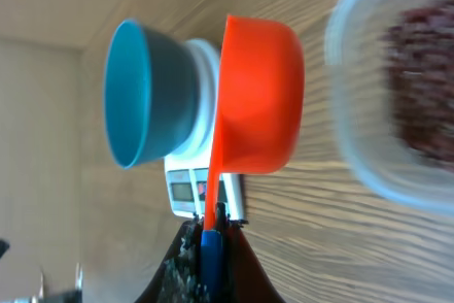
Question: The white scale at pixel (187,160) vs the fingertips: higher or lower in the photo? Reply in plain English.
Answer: In the photo, the white scale at pixel (187,160) appears higher than the fingertips.

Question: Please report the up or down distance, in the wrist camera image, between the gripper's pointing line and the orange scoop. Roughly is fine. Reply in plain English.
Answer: Offset is 43mm up.

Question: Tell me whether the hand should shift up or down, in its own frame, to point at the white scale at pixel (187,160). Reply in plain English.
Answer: Move the gripper down.

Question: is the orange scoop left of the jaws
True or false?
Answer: false

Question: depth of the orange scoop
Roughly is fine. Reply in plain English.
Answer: Looks like 96mm.

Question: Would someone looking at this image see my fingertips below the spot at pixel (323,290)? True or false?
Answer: False.

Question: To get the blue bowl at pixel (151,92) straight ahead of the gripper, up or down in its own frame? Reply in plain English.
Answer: It's down in the gripper's frame.

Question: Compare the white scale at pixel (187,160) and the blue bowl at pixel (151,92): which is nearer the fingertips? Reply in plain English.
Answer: Go with the blue bowl.

